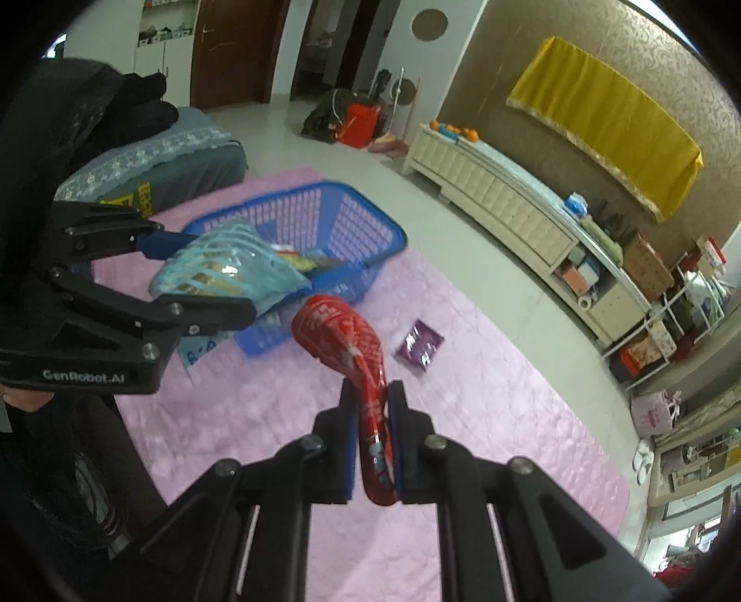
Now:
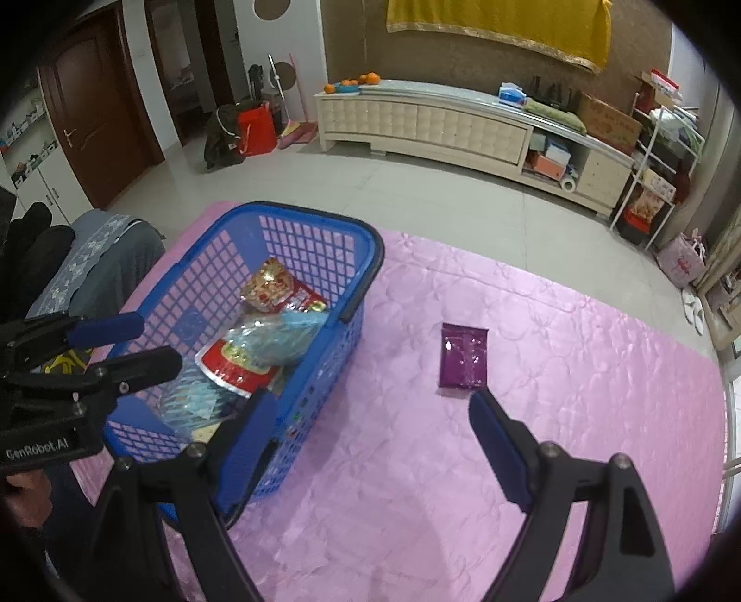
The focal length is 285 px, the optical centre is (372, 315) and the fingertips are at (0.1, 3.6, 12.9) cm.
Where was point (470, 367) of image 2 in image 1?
[422, 353]
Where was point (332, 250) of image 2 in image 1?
[377, 236]
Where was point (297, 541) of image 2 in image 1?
[250, 394]
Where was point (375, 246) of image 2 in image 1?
[402, 244]
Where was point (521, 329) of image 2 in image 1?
[467, 352]
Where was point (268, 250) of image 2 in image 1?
[337, 217]
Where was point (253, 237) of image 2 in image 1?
[332, 204]
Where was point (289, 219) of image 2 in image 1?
[362, 207]
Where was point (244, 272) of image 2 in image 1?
[315, 222]
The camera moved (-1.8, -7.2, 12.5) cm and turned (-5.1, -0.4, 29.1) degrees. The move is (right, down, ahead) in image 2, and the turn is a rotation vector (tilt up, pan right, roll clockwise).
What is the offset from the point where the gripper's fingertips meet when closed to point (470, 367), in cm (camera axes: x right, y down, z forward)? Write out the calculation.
In image 1: (422, 353)
Lens distortion: small
Corrected for the turn = (422, 353) rotated by (5.1, 0.4, -29.1) degrees = (430, 299)
Parallax in y = 299 - 367 = -68 px
Pixels from centre = 299 - 315 = -16 px
Depth = (focal length * move down - pixels from centre * move ahead) / parallax = (285 * (-7.2) - (-16) * 12.5) / (-68) = (-2052 - (-200)) / (-68) = -1852 / (-68) = 27.2 cm
Right of the camera ~ 9.9 cm
Down from the camera ~ 5.3 cm
From the fingertips = (right, down, depth) - fingertips = (9.9, 5.3, 27.2) - (0.1, 3.6, 12.9) = (9.8, 1.7, 14.3) cm
Is that point where the fingertips would close? no
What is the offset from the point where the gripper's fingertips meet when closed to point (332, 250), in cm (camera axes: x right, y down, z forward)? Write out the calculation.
In image 1: (377, 236)
Lens distortion: small
Corrected for the turn = (377, 236) rotated by (5.1, 0.4, -29.1) degrees = (332, 216)
Parallax in y = 216 - 250 = -34 px
Pixels from centre = 216 - 315 = -99 px
Depth = (focal length * move down - pixels from centre * move ahead) / parallax = (285 * (-7.2) - (-99) * 12.5) / (-34) = (-2052 - (-1237.5)) / (-34) = -814.5 / (-34) = 24.0 cm
Right of the camera ~ -3.4 cm
Down from the camera ~ -5.6 cm
From the fingertips = (right, down, depth) - fingertips = (-3.4, -5.6, 24.0) - (0.1, 3.6, 12.9) = (-3.5, -9.2, 11.1) cm
Is that point where the fingertips would close? no
